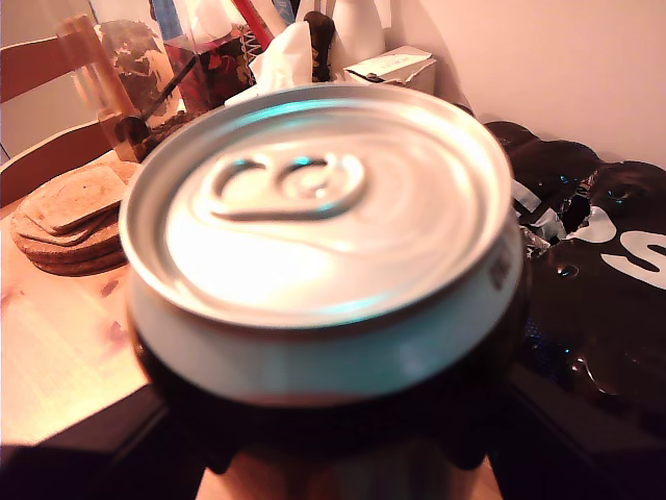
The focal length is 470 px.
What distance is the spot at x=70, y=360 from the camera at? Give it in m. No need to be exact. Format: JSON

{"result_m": 0.46}

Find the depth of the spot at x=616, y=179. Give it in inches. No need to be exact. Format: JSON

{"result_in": 16}

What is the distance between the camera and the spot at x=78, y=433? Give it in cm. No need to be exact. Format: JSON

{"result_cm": 8}

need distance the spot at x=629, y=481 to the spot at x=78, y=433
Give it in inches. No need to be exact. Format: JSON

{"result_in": 3}

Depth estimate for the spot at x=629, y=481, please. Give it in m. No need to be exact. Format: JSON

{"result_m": 0.07}

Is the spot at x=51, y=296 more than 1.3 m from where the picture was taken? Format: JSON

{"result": false}

